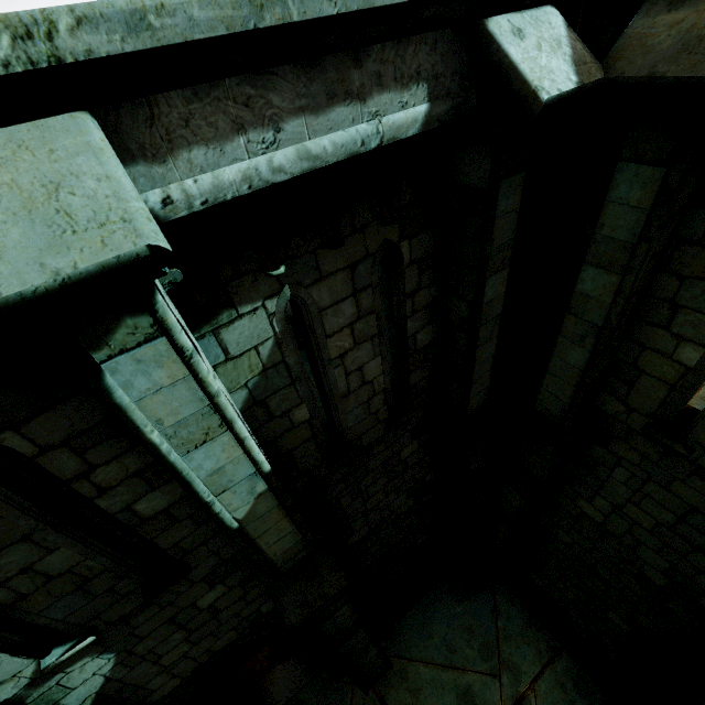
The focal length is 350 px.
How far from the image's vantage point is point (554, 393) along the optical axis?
460 centimetres

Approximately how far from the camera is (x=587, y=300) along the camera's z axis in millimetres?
3623

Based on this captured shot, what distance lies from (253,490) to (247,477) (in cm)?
22

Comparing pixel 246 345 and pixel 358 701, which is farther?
pixel 358 701

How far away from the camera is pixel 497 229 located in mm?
3193

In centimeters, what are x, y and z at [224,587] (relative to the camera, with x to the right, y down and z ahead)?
(-162, 297, 445)

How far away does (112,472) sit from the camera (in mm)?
2746

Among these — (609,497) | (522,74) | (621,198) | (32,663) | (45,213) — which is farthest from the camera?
(609,497)

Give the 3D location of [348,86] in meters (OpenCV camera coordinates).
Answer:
(-0.02, -1.57, 2.08)

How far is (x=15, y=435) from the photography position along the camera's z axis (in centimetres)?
222

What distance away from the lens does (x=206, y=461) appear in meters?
2.62

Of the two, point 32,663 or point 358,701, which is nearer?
point 32,663

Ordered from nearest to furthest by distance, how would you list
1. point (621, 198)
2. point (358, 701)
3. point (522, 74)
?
point (522, 74)
point (621, 198)
point (358, 701)

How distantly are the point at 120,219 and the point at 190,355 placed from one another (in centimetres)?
88

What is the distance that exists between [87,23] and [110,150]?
0.41 m

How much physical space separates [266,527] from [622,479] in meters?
4.79

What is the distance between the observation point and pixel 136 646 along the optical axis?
403 centimetres

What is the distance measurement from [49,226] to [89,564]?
10.4 feet

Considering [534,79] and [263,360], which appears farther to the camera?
[263,360]

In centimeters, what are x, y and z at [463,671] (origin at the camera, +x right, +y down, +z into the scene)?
(233, 672, 743)

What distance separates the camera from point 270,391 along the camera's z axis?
326 centimetres

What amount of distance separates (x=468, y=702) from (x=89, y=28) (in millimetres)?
10596

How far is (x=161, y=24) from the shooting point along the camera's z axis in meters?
1.41
